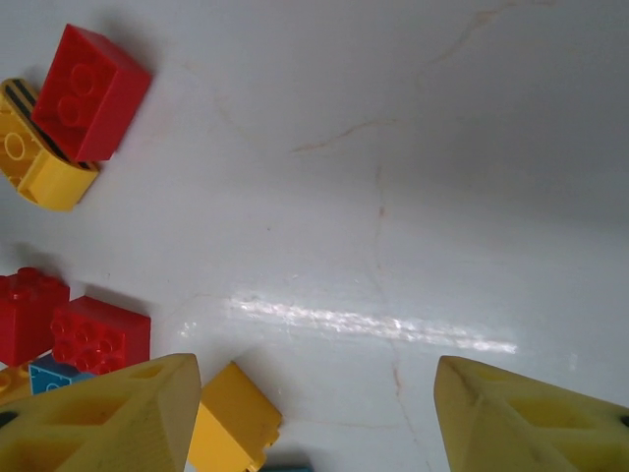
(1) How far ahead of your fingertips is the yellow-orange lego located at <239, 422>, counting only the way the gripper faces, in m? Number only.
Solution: 0.049
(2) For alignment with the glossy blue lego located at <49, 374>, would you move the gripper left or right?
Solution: left
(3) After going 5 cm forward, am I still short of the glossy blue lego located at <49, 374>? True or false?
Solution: true
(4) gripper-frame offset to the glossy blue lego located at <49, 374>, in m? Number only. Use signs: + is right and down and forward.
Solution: [-0.149, 0.092, 0.085]
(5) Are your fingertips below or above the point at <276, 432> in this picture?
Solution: above
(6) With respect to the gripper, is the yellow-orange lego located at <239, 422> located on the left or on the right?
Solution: left
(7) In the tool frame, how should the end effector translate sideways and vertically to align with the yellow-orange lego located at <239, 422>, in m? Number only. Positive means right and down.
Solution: [-0.035, 0.082]
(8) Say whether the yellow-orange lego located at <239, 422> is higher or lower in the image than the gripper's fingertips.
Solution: lower
